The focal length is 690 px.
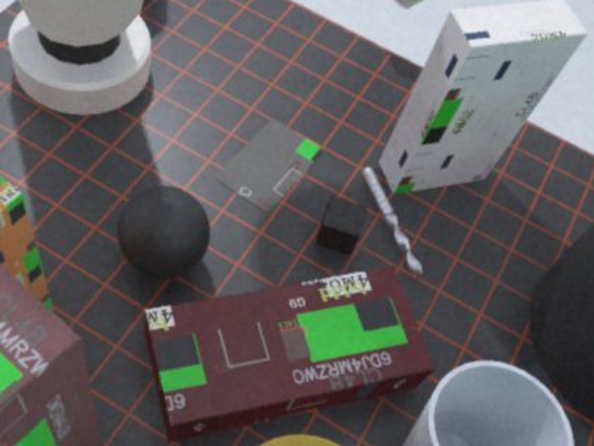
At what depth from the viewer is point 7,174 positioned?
53.1cm

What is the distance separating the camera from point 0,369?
256mm

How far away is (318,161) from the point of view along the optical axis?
1.964 feet

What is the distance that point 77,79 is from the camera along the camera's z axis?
553 millimetres

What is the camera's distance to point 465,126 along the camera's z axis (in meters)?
0.541

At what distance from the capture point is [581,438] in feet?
1.643

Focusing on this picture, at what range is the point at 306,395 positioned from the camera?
43.6 cm
